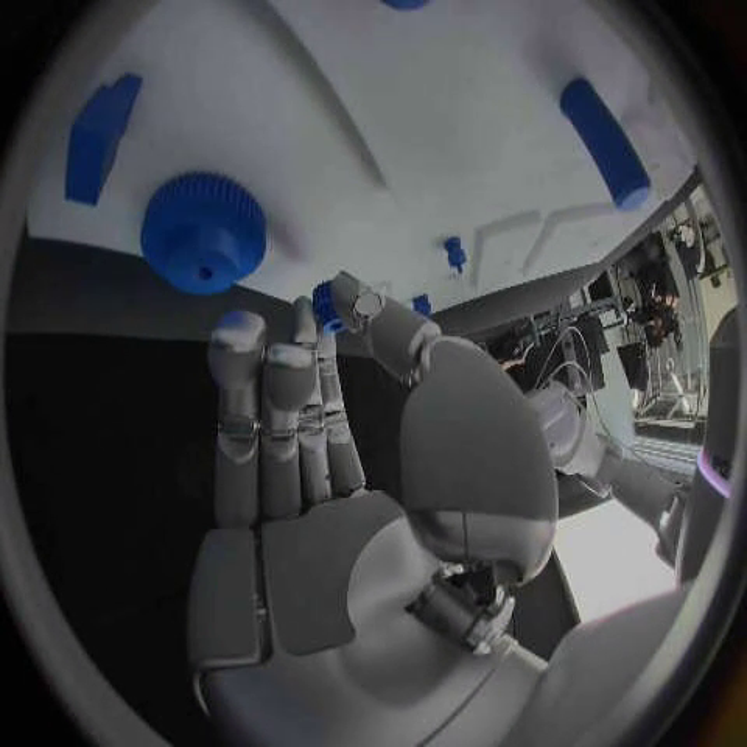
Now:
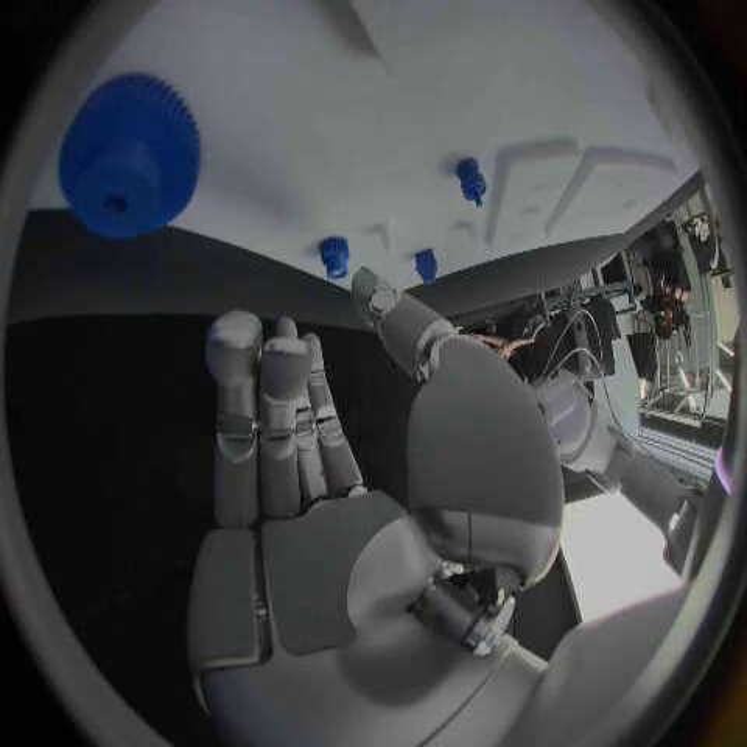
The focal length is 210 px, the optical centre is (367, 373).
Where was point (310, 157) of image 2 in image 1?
[340, 242]
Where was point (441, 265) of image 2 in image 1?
[434, 305]
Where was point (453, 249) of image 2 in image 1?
[444, 293]
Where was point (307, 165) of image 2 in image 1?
[337, 247]
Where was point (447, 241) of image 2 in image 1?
[438, 288]
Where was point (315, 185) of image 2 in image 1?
[340, 259]
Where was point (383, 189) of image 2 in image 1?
[390, 259]
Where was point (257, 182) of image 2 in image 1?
[299, 256]
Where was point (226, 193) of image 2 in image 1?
[274, 261]
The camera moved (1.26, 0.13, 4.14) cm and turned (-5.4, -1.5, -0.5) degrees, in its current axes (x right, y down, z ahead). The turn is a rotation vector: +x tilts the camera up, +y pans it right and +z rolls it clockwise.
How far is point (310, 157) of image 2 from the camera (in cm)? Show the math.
Match in image 1: (340, 242)
Lens distortion: too large to triangulate
Depth by eye ≈ 7.4 cm
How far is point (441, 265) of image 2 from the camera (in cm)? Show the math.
Match in image 1: (434, 305)
Lens distortion: too large to triangulate
Depth by eye ≈ 22.3 cm
